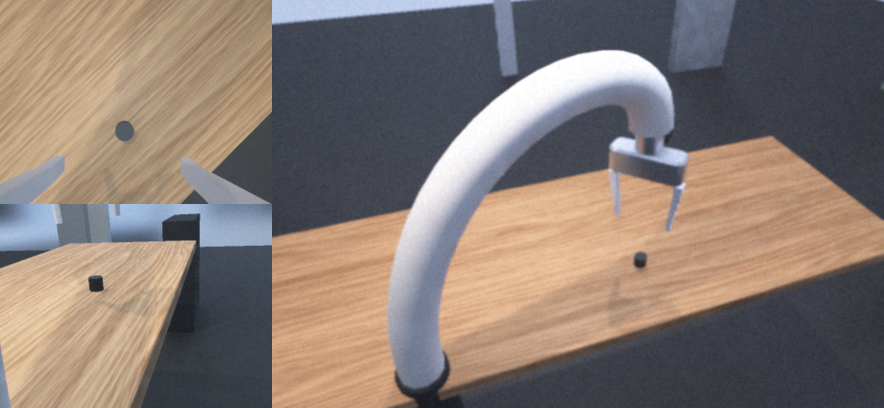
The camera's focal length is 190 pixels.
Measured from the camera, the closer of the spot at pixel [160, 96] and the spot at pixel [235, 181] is the spot at pixel [160, 96].
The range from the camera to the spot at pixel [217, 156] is 11.9 in.
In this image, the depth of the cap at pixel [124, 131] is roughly 10.4 in.
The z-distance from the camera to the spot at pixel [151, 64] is 11.5 in.
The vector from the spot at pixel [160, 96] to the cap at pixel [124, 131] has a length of 3.1 in.
